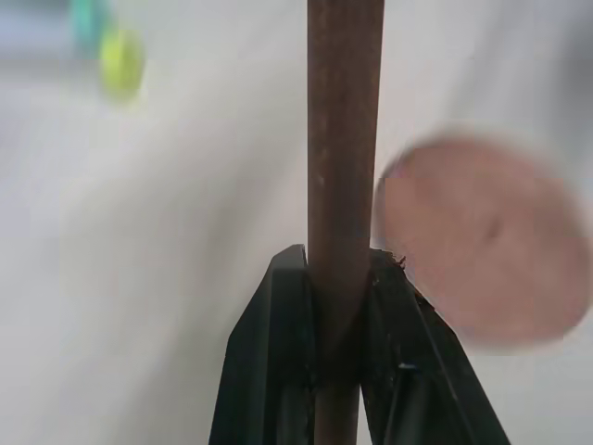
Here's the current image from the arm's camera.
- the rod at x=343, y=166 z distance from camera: 6.5 centimetres
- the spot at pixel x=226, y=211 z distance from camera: 21.2 centimetres
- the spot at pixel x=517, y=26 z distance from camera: 32.4 centimetres
